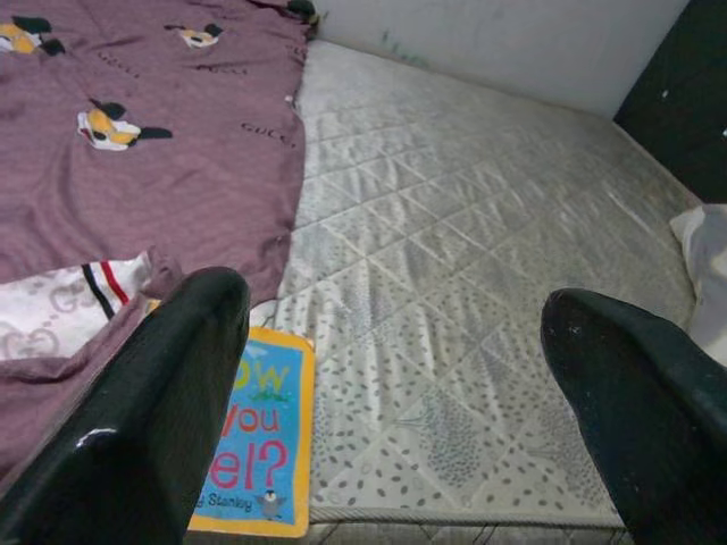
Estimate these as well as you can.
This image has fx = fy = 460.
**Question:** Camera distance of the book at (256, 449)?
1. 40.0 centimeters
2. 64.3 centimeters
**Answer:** 1.

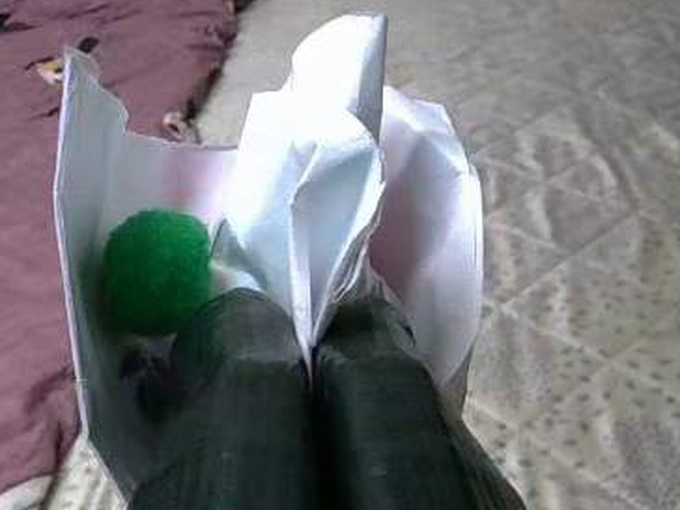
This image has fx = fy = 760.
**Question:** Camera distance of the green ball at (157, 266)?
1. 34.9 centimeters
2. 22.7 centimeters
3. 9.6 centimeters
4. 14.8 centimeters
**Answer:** 3.

